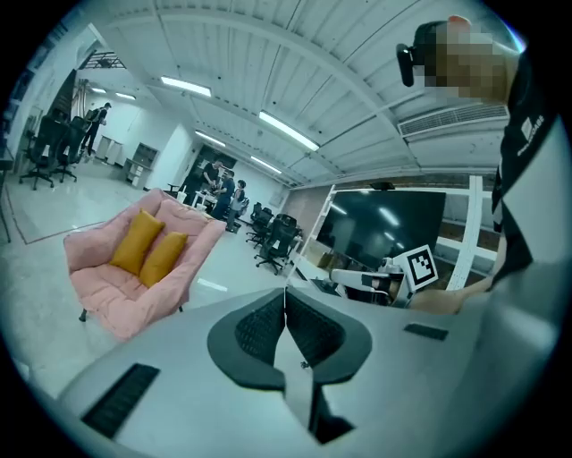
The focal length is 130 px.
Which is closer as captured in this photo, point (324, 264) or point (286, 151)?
point (324, 264)

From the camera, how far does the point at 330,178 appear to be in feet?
12.573

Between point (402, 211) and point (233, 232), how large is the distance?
410.7cm

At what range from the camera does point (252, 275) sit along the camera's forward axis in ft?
7.016

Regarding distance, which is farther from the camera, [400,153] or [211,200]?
[211,200]

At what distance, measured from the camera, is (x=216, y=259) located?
2019 mm

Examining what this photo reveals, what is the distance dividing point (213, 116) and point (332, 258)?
15.976 ft

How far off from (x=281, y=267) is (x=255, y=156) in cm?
386.8

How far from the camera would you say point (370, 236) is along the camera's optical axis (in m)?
1.037

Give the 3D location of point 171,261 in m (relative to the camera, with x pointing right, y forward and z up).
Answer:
(-0.598, 0.575, -0.196)

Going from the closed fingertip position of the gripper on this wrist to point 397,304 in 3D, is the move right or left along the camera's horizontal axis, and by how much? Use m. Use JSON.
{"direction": "right", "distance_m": 0.169}

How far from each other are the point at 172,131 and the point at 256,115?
2744mm

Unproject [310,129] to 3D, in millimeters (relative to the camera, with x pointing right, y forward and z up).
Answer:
(521, 2349, 1914)

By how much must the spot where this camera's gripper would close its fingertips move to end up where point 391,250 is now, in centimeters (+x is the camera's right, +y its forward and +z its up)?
(77.8, 72.5, -14.1)

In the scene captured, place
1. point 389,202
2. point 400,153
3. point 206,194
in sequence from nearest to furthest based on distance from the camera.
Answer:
point 389,202 → point 400,153 → point 206,194

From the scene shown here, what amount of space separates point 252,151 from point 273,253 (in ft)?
12.562

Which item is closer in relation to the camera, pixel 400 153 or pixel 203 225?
pixel 203 225

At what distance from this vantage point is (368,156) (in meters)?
2.237

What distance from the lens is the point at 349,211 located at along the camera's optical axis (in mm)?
1364

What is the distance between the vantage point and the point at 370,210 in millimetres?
1127

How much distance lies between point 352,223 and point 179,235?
1.413m

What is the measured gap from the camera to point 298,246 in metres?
3.787

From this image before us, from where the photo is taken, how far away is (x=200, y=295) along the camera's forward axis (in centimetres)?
113.8

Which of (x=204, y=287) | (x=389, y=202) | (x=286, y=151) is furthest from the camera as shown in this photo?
(x=286, y=151)

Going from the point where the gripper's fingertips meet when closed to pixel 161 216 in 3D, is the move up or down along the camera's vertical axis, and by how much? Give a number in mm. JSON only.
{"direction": "up", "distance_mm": 104}

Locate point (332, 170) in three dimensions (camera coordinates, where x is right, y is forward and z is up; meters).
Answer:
(1.247, 3.299, 1.428)

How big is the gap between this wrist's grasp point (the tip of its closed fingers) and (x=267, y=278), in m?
2.358
